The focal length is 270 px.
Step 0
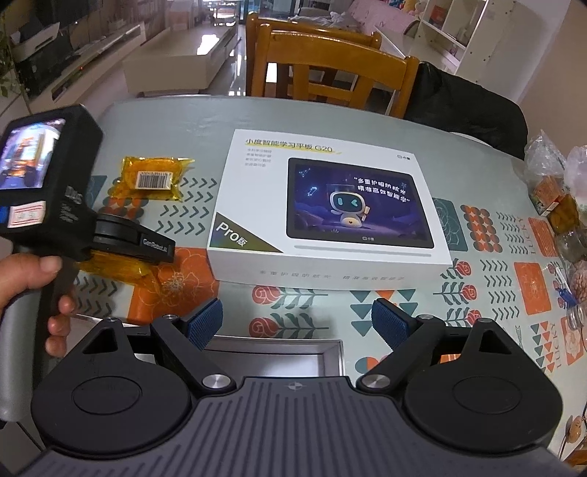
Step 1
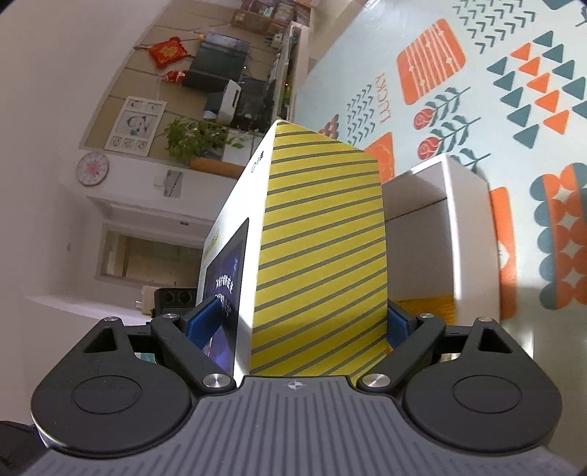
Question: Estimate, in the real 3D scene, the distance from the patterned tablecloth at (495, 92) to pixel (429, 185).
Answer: 11.9 cm

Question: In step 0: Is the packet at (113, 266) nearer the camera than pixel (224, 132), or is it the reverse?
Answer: The packet at (113, 266), I think.

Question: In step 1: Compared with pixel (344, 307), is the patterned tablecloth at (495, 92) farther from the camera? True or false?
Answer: True

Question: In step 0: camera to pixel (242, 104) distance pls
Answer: Looks like 48.2 cm.

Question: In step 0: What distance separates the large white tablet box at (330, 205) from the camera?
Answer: Approximately 27.7 cm.

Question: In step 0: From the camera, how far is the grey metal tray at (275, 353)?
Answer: About 24.6 cm from the camera.

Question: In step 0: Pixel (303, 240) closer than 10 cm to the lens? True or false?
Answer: False

